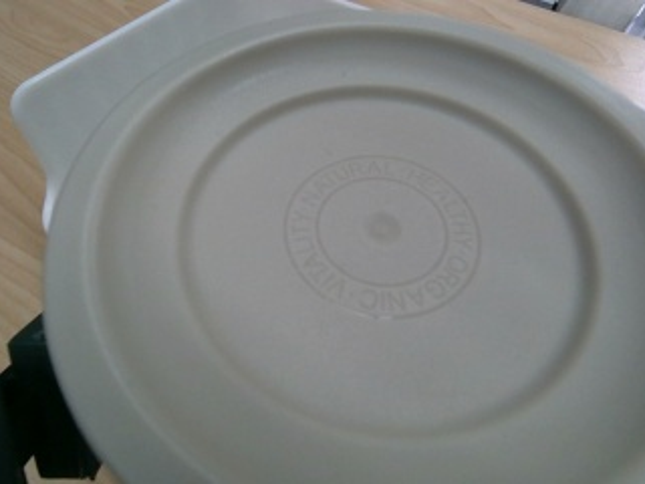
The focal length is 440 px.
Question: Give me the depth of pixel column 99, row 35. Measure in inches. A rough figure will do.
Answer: Looks like 13 inches.

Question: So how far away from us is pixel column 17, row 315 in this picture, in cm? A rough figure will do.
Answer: Depth: 20 centimeters.

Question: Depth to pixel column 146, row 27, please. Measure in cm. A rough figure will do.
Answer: It's 18 centimeters away.

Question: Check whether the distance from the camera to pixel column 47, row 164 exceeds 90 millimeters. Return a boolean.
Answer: true

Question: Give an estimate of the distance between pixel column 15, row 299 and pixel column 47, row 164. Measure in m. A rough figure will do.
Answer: approx 0.08 meters

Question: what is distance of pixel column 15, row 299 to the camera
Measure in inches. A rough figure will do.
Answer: 8 inches from the camera.

